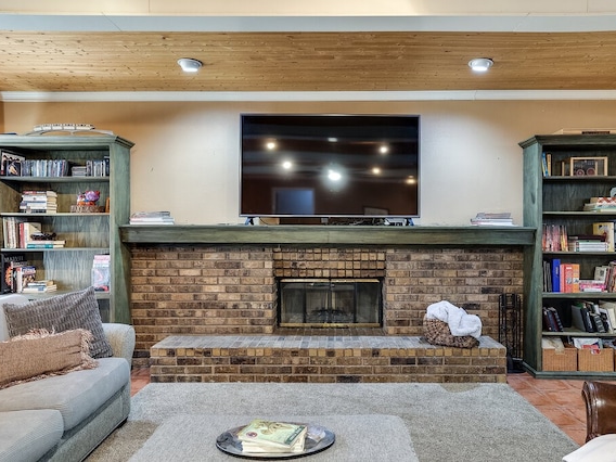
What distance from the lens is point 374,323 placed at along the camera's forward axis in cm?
431

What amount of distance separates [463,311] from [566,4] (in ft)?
7.46

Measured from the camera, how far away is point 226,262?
4.13 metres

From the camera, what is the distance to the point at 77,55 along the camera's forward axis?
11.0 feet

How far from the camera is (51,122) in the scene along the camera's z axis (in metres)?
4.29

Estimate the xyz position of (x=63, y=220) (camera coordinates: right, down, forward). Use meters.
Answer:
(-2.20, -0.09, 4.27)

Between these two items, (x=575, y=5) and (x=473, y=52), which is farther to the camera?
(x=473, y=52)

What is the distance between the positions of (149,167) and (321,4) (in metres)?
2.41

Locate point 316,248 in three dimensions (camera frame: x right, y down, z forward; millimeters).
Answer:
(74, 159, 4152)

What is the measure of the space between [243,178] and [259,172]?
0.49 ft

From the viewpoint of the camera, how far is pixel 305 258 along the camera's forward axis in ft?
13.7

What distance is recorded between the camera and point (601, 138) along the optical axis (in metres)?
3.72

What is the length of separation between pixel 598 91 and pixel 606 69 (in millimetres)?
574

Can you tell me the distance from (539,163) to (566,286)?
41.8 inches

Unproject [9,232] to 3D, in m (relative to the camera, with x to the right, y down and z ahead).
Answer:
(-2.52, 0.01, 4.00)

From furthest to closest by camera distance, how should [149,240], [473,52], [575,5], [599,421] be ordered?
[149,240] → [473,52] → [575,5] → [599,421]

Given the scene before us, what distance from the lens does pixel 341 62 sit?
3.40 metres

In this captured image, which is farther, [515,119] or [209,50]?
[515,119]

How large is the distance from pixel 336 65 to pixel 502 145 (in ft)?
5.67

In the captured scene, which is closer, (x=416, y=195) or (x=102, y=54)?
(x=102, y=54)

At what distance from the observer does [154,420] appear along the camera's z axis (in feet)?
9.77

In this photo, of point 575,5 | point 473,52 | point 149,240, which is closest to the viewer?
point 575,5

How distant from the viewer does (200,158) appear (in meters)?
4.24
